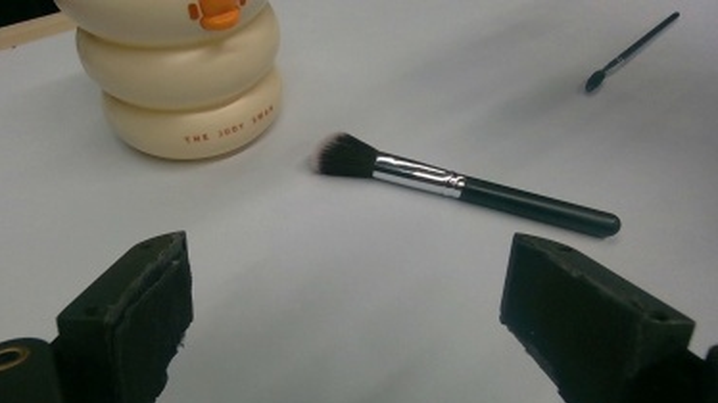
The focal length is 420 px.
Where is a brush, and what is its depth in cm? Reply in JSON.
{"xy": [346, 158], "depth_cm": 22.1}
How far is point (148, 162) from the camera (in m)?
0.23
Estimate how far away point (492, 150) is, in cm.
24.2
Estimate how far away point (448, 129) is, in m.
0.26
